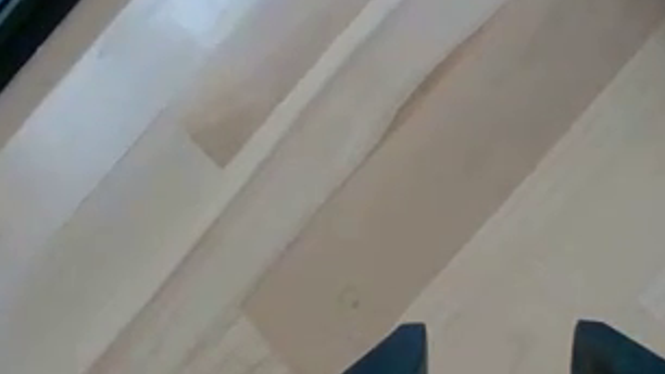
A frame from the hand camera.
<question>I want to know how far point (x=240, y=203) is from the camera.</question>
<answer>24.8 centimetres from the camera.</answer>
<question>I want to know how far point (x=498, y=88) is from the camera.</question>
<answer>21.3 centimetres from the camera.</answer>
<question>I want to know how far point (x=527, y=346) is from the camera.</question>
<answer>17.6 centimetres from the camera.</answer>
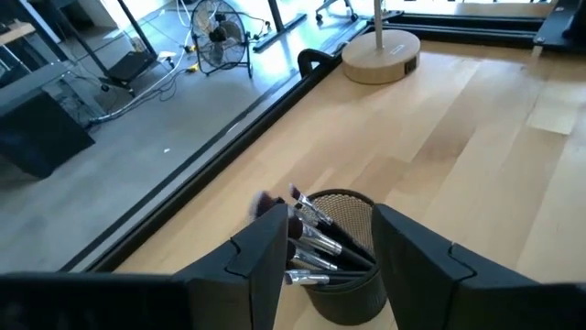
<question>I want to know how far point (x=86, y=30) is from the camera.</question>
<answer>420.2 centimetres from the camera.</answer>
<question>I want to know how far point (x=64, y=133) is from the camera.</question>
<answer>251.7 centimetres from the camera.</answer>
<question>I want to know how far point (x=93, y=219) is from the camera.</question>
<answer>195.4 centimetres from the camera.</answer>
